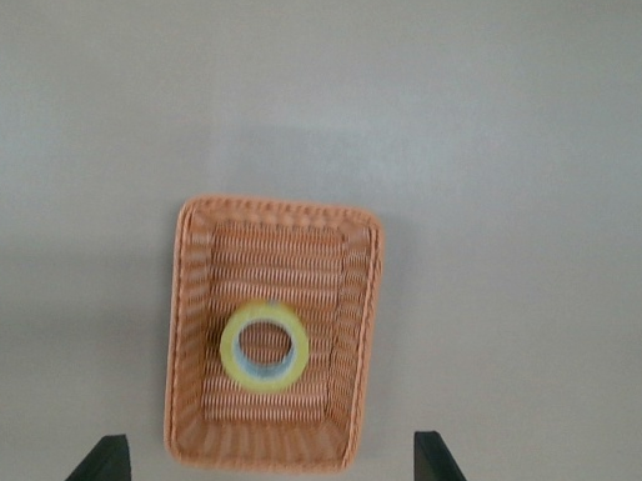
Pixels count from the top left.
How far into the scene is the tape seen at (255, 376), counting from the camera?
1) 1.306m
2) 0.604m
2)
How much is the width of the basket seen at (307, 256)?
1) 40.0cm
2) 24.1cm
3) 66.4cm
2)
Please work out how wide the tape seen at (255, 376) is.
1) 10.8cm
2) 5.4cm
1)
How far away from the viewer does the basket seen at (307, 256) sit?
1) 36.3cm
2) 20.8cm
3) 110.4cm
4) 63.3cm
4)
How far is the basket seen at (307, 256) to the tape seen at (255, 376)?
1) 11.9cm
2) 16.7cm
2)
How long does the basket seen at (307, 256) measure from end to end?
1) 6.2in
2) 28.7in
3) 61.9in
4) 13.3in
4)
